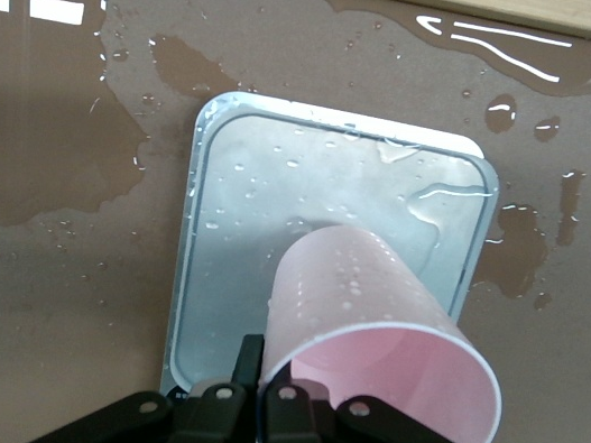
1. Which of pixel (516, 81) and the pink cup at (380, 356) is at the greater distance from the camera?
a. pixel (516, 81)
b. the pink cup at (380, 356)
a.
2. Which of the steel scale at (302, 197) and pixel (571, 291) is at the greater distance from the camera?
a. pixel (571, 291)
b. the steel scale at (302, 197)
a.
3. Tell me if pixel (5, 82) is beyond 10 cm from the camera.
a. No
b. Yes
b.
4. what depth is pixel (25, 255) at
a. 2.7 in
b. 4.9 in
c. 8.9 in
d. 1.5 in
c.
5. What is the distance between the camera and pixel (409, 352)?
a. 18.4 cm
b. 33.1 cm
a.
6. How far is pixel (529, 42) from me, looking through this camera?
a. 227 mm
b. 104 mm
a.
